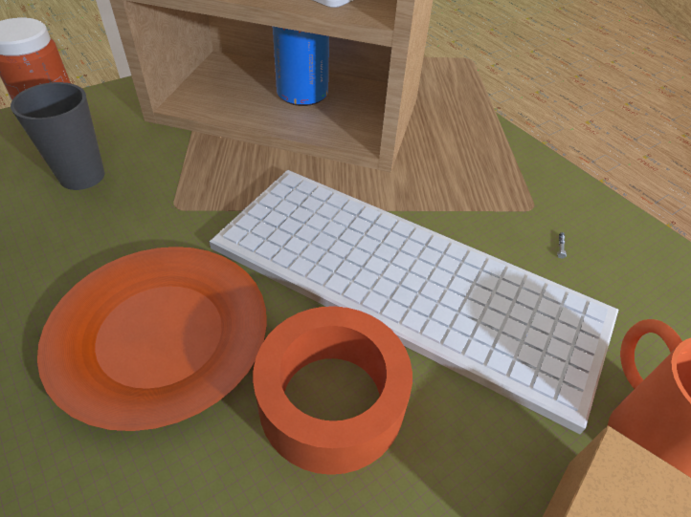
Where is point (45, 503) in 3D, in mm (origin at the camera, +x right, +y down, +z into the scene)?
(-200, 163, 340)

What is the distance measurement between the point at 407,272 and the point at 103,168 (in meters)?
0.353

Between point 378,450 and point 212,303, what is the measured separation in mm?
194

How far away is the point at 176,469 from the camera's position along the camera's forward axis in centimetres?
35.8

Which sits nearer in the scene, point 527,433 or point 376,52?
point 527,433

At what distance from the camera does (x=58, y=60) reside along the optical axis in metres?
0.566

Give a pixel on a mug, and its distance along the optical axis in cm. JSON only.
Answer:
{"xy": [672, 409], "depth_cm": 31.8}

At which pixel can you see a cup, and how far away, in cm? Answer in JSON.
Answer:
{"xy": [62, 132], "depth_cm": 48.9}

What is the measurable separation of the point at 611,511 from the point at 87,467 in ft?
1.111

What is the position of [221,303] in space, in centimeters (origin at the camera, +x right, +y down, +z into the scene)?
(-10.8, 4.0, 44.8)

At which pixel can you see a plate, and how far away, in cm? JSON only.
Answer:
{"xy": [151, 338], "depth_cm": 42.4}

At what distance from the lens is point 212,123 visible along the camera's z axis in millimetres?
611

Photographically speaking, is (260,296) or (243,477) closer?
(243,477)

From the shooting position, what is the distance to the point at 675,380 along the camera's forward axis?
31.4 centimetres

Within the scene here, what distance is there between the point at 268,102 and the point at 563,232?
0.384 metres

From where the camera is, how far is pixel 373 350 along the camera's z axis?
0.384 m

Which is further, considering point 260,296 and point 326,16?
point 326,16

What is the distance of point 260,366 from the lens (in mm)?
361

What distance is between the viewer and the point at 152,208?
20.98 inches

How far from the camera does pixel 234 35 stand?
70.4 cm
